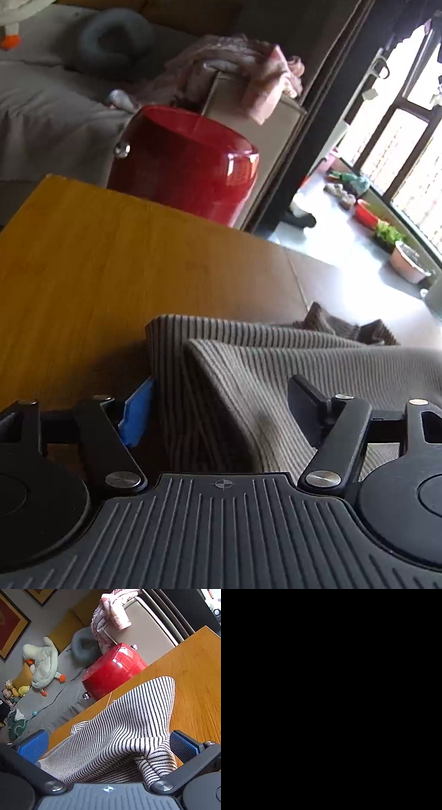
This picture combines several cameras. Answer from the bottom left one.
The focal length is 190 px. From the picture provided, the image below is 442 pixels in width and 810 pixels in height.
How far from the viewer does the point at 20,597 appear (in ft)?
5.236

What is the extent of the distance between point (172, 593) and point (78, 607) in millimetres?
868

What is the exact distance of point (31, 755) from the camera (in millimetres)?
101

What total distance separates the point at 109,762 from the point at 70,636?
5.489ft

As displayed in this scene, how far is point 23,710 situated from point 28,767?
2304 mm

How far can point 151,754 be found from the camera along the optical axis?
0.513 ft

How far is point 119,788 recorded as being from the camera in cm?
5.8

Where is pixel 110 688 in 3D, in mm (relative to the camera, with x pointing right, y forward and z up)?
(0, 665, 39)

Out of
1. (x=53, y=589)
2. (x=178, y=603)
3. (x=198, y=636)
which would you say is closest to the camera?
(x=198, y=636)

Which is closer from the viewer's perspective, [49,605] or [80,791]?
[80,791]

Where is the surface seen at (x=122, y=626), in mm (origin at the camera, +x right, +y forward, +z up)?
(54, 798, 328)

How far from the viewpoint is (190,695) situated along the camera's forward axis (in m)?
0.218

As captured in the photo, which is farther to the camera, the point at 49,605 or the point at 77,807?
the point at 49,605

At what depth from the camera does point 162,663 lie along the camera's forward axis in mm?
347

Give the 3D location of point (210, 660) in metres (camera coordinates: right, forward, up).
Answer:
(0.141, 0.232, 0.052)

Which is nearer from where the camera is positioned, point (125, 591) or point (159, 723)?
point (159, 723)

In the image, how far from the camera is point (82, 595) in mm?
1519

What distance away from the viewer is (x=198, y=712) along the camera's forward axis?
0.187 meters

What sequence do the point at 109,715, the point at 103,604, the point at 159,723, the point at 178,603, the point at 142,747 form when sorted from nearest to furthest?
the point at 142,747
the point at 159,723
the point at 109,715
the point at 103,604
the point at 178,603

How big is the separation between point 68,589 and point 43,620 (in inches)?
16.38

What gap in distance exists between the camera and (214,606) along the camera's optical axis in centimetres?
134.8

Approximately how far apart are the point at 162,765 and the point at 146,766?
0.62 inches

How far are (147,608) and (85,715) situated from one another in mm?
615
